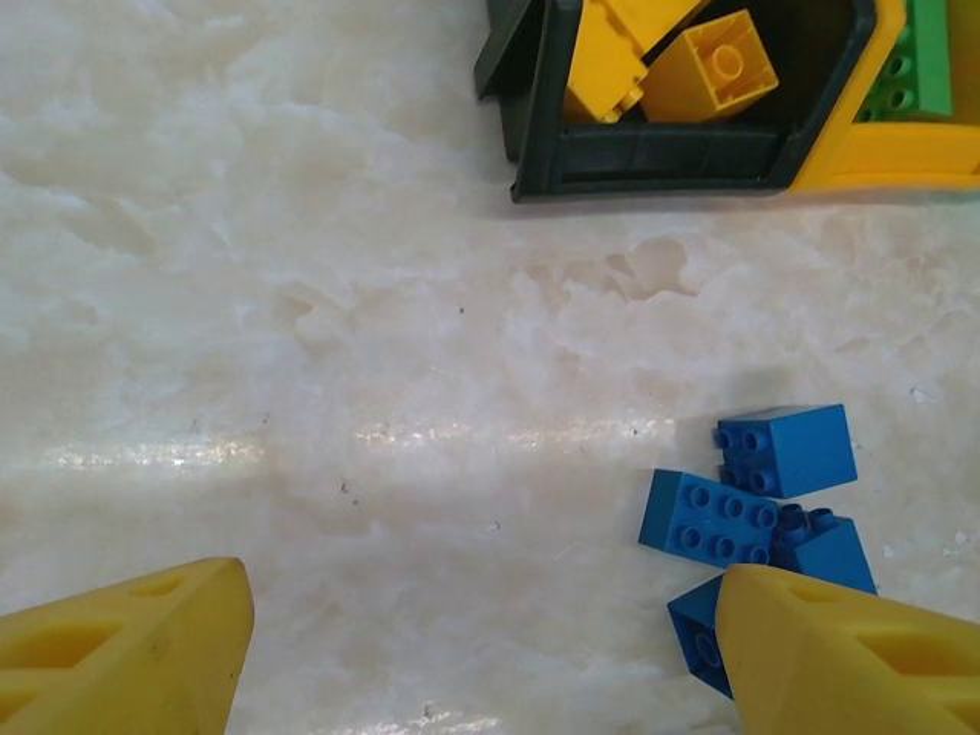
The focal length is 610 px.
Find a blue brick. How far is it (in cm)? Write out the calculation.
Position in the image: (784, 452)
Opposite edges: (776, 410), (793, 497)
Size in pixels = √((793 - 776)² + (497 - 410)²) = 89 px
Physical size ≈ 3.4 cm
Depth = focal length · physical size / size in pixels = 610 · 3.4 / 89 = 23.3 cm
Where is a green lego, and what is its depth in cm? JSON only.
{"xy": [910, 91], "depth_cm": 27.0}
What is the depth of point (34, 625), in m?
0.070
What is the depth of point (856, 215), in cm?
29.7
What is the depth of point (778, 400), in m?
0.273
